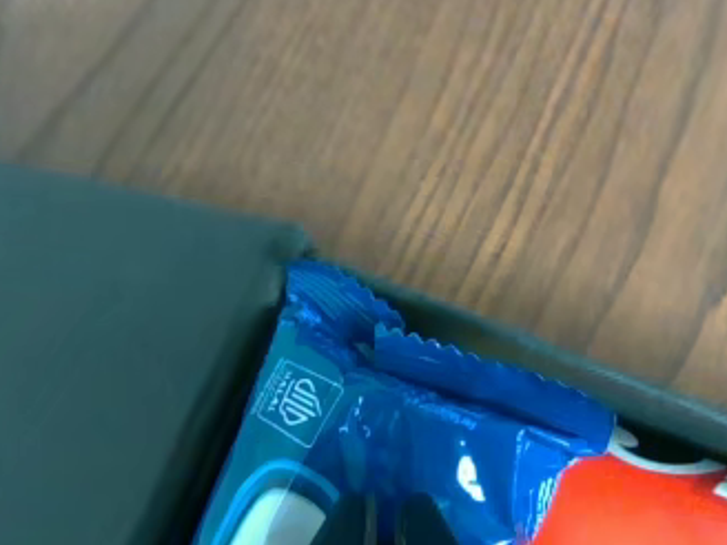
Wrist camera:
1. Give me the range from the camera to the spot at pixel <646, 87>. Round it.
9in
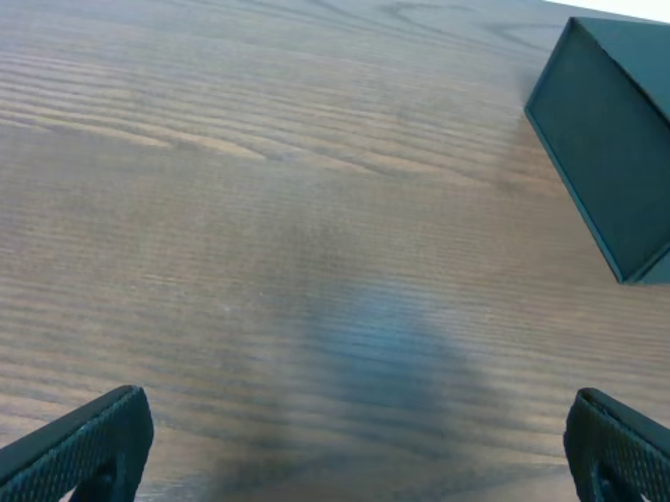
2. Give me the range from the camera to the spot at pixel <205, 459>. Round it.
8in
